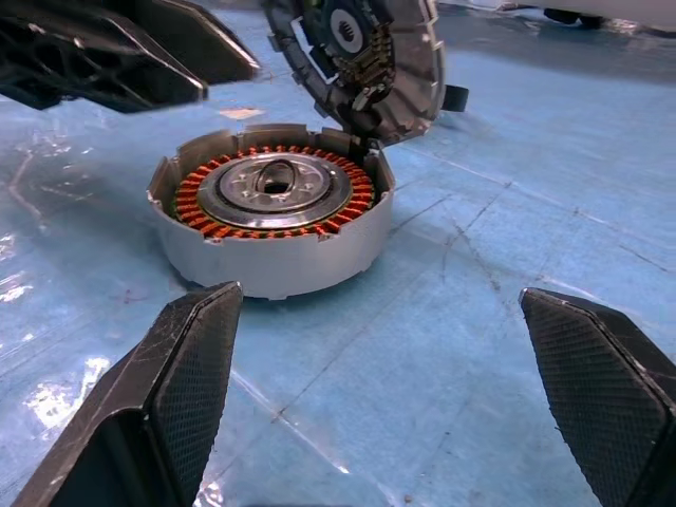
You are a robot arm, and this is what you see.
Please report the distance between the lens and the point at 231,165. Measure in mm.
~177mm
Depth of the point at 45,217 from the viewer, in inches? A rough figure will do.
~8in
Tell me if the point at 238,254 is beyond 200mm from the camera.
nope
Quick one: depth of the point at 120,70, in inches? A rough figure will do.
~5in
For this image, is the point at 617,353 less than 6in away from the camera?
yep
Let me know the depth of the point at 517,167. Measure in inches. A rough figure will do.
~9in
